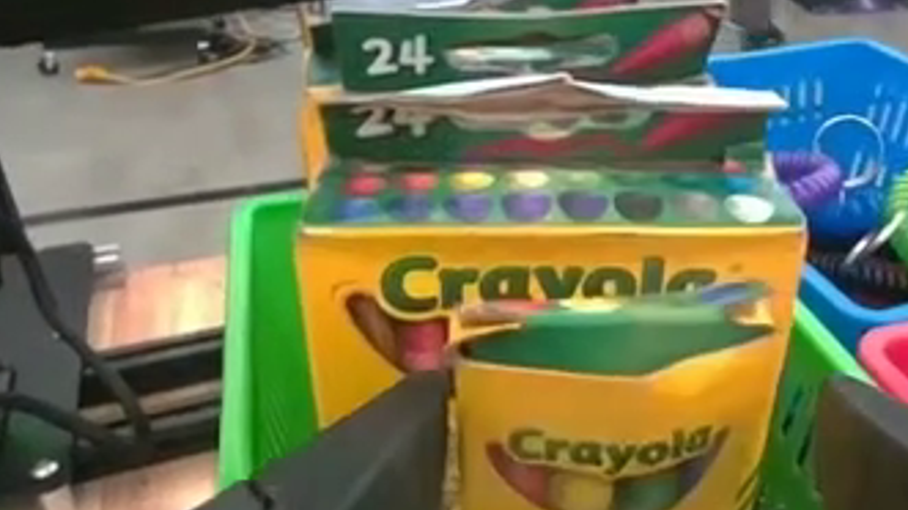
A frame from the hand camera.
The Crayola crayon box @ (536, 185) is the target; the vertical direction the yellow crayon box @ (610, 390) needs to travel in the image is up.
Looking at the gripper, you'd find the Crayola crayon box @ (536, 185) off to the left in this shot.
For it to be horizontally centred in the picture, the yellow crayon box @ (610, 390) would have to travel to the left.
